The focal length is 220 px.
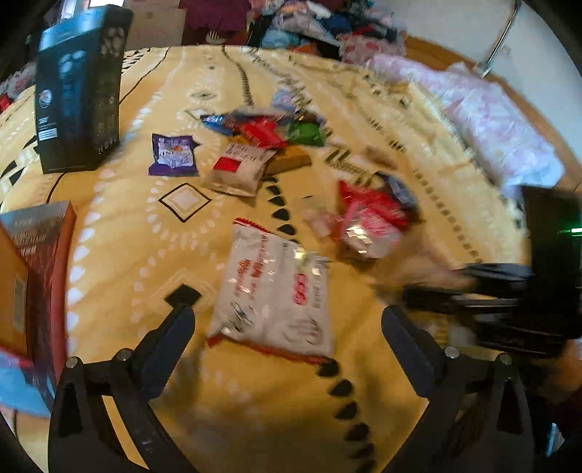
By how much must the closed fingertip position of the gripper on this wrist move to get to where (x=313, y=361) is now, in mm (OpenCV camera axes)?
(16, 45, 5)

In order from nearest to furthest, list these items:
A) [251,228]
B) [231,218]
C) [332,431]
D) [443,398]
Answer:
[443,398] < [332,431] < [251,228] < [231,218]

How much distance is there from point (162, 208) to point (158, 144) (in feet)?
0.336

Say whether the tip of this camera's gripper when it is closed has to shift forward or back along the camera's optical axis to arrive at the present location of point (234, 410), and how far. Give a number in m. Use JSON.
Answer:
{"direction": "back", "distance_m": 0.030}

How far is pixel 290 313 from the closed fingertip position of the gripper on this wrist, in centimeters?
1.1

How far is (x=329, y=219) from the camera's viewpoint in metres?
0.229

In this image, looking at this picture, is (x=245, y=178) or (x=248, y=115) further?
(x=248, y=115)

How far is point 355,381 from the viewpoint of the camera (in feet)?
0.435

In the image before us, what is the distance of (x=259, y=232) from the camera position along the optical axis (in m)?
0.164

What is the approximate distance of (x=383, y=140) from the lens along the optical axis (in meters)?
0.446

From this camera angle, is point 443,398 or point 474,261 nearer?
point 443,398

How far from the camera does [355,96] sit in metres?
0.591

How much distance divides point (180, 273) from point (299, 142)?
262 mm

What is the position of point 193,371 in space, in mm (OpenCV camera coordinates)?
(-58, 77, 109)

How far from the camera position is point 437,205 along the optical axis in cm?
34.4

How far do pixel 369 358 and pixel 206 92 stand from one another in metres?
0.483

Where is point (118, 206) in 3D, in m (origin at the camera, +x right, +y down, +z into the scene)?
(-0.152, -0.032, 0.155)

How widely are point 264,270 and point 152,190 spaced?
13.6 cm

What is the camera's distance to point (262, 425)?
0.322ft

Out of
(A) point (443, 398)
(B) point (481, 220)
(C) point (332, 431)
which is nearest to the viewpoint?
(A) point (443, 398)

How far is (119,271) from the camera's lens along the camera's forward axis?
0.126 metres

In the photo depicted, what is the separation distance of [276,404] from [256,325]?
53 millimetres

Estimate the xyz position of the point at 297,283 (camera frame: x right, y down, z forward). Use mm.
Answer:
(5, 28, 149)

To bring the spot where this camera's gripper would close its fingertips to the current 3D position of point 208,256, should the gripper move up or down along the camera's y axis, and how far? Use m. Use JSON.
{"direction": "up", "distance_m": 0.024}

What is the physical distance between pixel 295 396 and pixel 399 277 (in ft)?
0.365

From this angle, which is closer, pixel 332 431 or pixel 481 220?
pixel 332 431

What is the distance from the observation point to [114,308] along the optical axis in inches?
4.36
